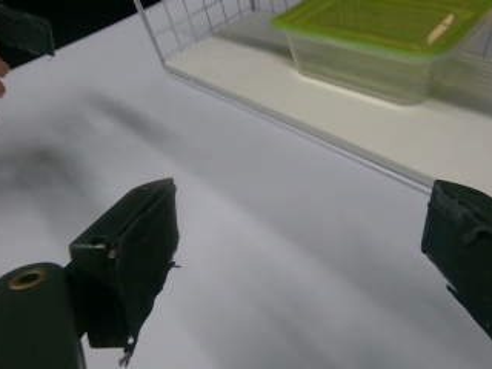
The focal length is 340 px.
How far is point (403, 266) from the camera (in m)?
0.187
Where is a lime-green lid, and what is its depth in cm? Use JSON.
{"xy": [412, 28], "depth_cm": 30.9}
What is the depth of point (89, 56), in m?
0.463
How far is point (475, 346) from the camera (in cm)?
15.4
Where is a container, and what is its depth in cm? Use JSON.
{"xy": [369, 43], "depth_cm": 24.0}
